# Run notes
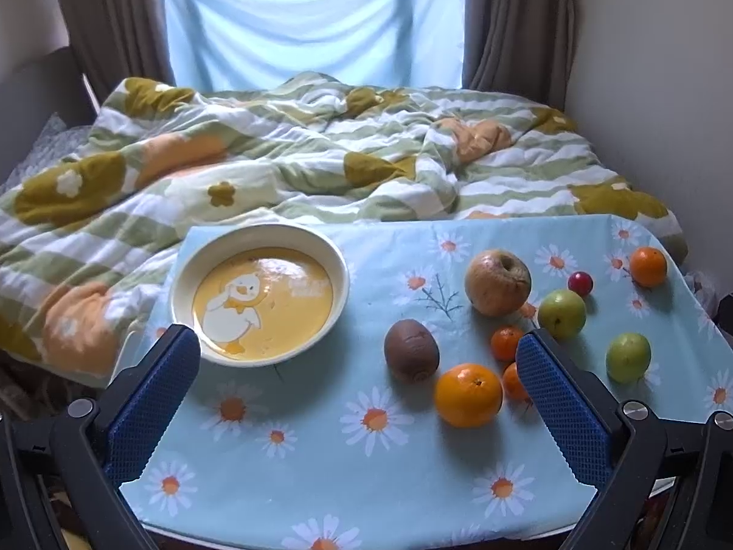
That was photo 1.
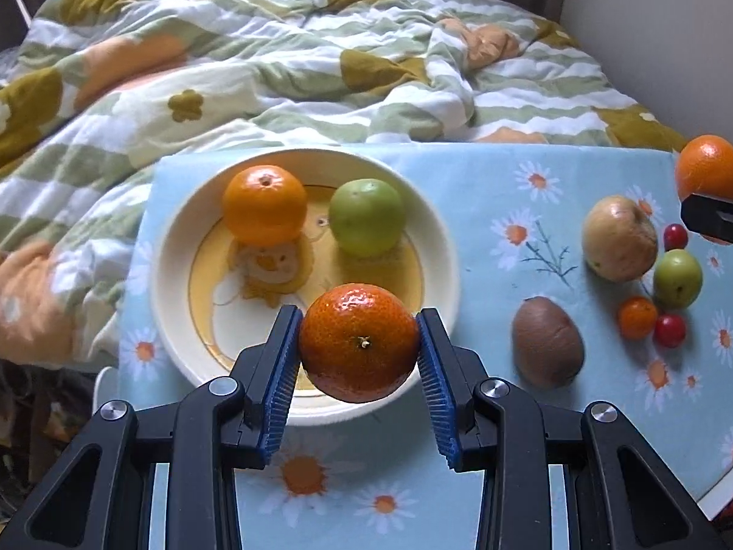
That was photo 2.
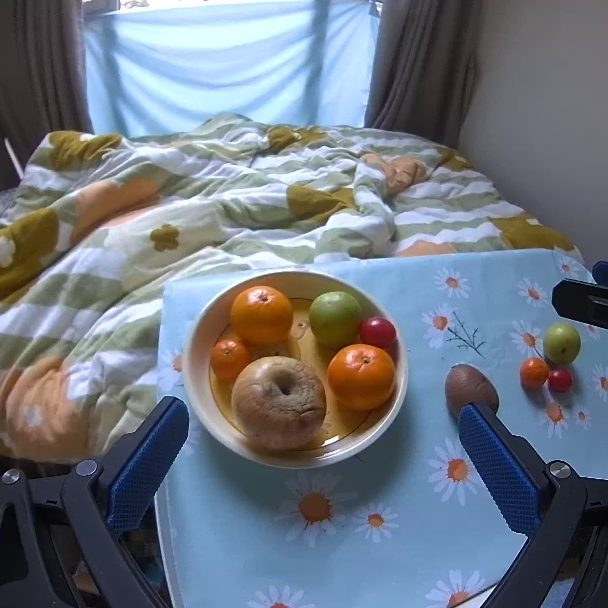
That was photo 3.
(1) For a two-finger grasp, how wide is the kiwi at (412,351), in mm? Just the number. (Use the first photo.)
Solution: 49
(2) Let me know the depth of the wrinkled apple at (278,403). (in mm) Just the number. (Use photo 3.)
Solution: 205
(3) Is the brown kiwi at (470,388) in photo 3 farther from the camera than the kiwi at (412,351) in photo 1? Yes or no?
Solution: No.
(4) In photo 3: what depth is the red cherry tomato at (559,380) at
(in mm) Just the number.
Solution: 291
